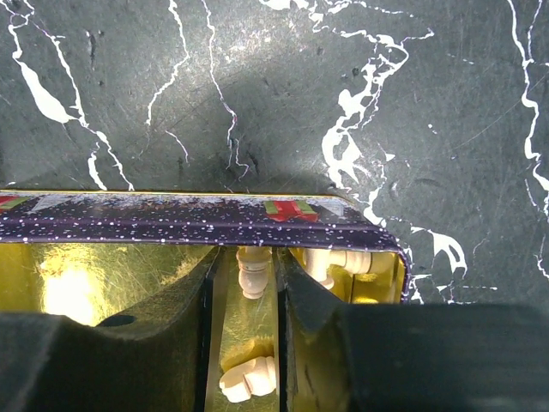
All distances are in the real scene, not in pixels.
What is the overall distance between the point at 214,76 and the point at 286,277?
0.09 metres

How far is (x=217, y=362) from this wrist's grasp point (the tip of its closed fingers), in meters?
0.04

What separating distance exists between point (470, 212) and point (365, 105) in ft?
0.24

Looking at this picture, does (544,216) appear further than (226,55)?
Yes

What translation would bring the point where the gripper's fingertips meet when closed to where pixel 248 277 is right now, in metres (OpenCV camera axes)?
(0.000, 0.011, 0.008)

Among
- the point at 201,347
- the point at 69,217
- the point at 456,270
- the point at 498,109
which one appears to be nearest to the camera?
the point at 201,347

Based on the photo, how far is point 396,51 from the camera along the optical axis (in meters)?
0.16

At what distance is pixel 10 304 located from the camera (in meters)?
0.17

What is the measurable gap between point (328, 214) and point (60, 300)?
0.13 meters

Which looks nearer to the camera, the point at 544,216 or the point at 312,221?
the point at 312,221

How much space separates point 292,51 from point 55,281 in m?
0.14

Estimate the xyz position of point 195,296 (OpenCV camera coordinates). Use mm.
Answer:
(-20, 22, 91)

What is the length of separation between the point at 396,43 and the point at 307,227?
9.0 cm

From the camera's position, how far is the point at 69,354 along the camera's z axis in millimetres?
37

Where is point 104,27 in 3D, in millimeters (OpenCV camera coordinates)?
(-67, -70, 144)

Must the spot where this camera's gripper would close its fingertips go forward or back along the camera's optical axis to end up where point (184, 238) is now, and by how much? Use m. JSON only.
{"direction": "back", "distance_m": 0.035}

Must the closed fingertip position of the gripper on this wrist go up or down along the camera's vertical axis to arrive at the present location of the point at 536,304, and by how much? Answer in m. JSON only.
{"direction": "down", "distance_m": 0.033}

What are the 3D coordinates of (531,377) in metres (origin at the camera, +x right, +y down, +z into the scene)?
(0.021, 0.014, 0.031)

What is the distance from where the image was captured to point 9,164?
0.15 metres

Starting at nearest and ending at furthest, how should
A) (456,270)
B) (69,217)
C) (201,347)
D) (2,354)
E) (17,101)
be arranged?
(2,354) < (201,347) < (69,217) < (17,101) < (456,270)

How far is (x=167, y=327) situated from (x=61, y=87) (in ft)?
0.41

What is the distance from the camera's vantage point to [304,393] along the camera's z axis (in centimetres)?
6.0

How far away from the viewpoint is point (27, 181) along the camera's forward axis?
156mm

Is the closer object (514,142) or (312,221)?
(312,221)

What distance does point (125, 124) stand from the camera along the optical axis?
0.506 feet

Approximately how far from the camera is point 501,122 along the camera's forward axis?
17.0 cm

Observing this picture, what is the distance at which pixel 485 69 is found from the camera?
163 mm
